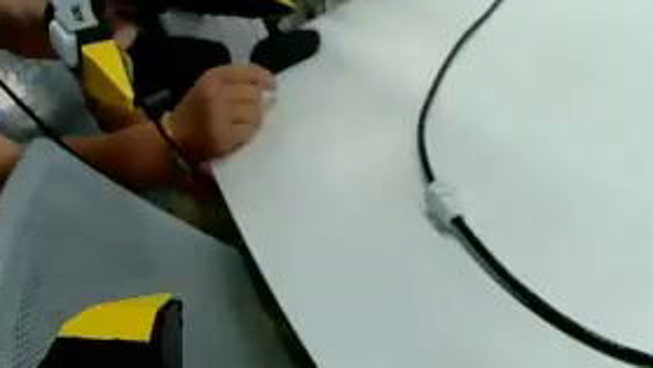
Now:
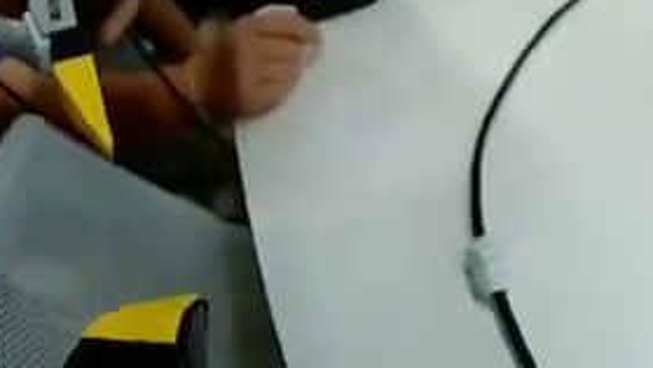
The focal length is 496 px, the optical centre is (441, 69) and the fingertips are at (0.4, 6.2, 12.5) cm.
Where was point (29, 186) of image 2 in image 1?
[44, 207]
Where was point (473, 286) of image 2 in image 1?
[436, 223]
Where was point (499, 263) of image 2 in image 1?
[454, 197]
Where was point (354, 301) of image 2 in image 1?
[340, 263]
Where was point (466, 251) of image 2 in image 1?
[425, 199]
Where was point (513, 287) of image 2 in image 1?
[469, 219]
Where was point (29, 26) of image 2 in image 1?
[54, 37]
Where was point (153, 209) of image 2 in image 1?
[154, 227]
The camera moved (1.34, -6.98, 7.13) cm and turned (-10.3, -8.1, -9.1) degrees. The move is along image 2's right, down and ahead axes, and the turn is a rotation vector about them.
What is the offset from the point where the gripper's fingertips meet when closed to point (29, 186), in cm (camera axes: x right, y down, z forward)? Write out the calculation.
Match in image 1: (44, 207)
Lens distortion: too large to triangulate
Estimated depth ≈ 20.8 cm
Right of the camera ≈ -24.0 cm
Down from the camera ≈ 6.8 cm
From the fingertips = (right, down, depth) − fingertips = (-24.0, 6.8, 20.8) − (0.4, 6.2, 12.5) = (-24.4, 0.6, 8.3) cm
Between the fingers? no
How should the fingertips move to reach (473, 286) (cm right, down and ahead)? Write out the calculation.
Match in image 1: (436, 223)
Lens distortion: noticeable, but triangulation still works here
With the camera's turn undone = (436, 223) rotated by (10.3, 8.1, 9.1) degrees = (489, 133)
Disparity in y = 133 − 286 = -153 px
Pixels from centre = 133 − 69 = 64 px
Depth = (focal length × move down − pixels from centre × move ahead) / disparity = (496 × (-6.98) − 64 × 7.13) / (-153) = (-3462.08 − 456.32) / (-153) = -3918.4 / (-153) = 25.6 cm
Right of the camera ≈ 1.8 cm
Down from the camera ≈ 12.0 cm
From the fingertips = (right, down, depth) − fingertips = (1.8, 12.0, 25.6) − (0.4, 6.2, 12.5) = (1.4, 5.8, 13.1) cm
Between the fingers? no
